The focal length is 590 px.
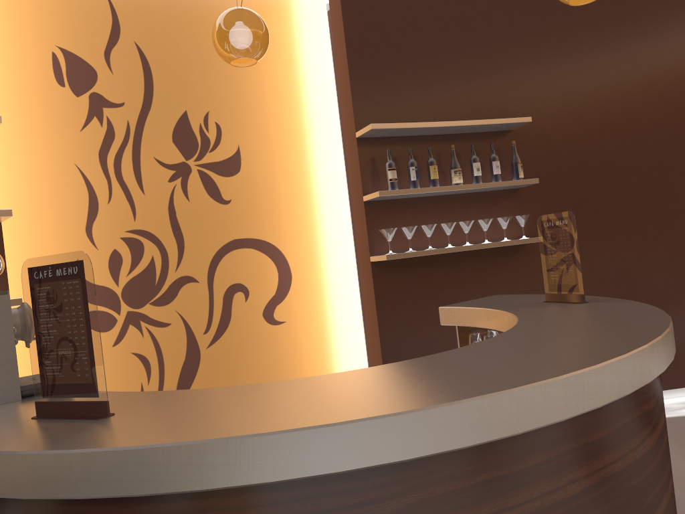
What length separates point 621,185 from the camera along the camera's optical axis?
4.64 metres

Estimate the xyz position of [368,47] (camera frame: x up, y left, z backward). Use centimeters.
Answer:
(148, -18, -419)

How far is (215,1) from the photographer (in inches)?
176

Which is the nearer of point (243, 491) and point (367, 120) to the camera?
point (243, 491)

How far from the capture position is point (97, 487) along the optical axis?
46.5 inches

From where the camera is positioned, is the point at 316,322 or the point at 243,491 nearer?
the point at 243,491

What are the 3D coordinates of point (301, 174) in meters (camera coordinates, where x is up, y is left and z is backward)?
(0.66, 0.33, -4.74)

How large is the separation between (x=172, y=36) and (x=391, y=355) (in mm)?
2769

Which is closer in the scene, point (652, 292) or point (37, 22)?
point (37, 22)

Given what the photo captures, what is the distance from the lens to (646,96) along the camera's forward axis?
467 centimetres

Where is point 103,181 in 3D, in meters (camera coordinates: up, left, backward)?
(0.51, 1.61, -3.99)

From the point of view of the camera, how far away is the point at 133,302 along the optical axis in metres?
4.04

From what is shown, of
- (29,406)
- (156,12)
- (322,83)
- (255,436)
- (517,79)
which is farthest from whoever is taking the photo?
(322,83)

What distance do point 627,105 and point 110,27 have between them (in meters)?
3.89

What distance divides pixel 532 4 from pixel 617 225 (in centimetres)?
184

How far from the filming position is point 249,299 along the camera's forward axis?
4.46 meters

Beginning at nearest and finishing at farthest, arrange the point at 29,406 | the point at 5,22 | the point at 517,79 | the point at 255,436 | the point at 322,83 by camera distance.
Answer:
1. the point at 255,436
2. the point at 29,406
3. the point at 5,22
4. the point at 517,79
5. the point at 322,83

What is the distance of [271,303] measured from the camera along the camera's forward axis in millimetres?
4548

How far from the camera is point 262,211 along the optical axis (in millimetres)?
4554

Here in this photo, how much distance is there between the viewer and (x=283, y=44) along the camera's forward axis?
4735 mm

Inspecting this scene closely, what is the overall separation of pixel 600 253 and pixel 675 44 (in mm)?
1762

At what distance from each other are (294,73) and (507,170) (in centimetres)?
185

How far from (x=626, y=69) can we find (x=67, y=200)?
13.9ft
